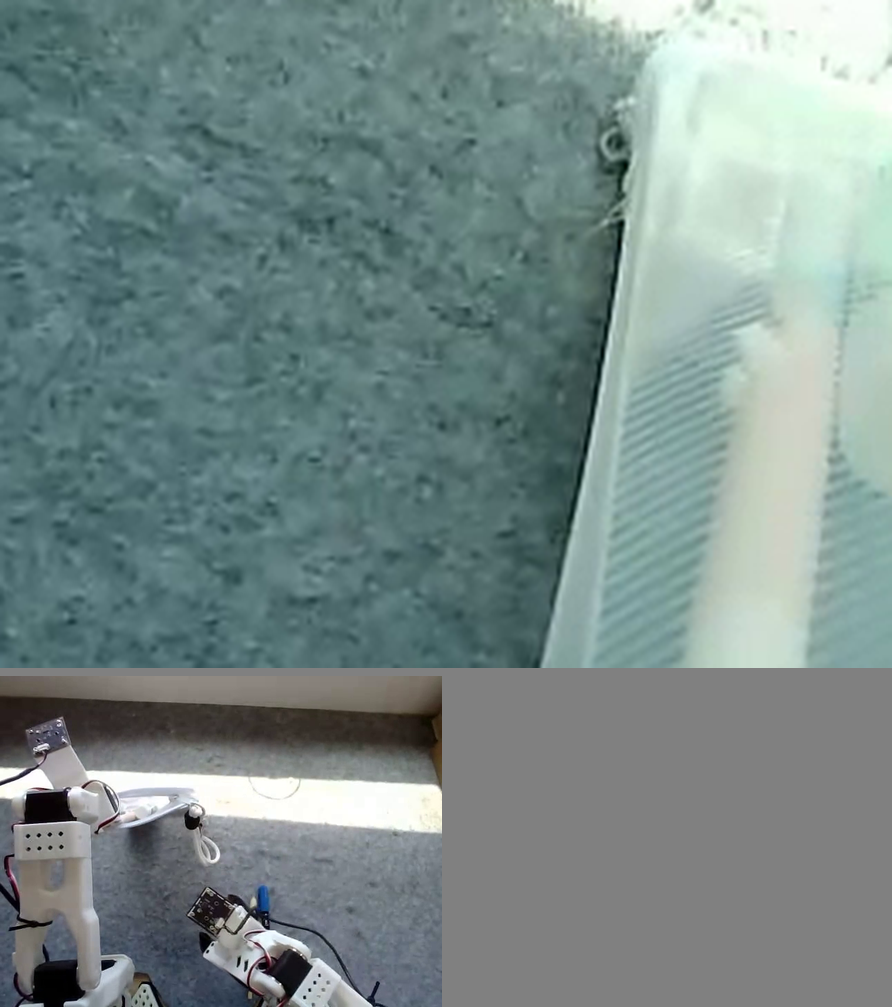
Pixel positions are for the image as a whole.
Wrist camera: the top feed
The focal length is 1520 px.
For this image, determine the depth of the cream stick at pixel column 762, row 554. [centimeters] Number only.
16.4
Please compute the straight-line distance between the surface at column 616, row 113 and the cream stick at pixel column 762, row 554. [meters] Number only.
0.106
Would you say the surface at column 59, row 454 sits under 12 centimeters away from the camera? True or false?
false
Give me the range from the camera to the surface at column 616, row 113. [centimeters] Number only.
25.1
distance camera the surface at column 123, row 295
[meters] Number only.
0.245
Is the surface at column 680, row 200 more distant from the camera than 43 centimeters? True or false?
false
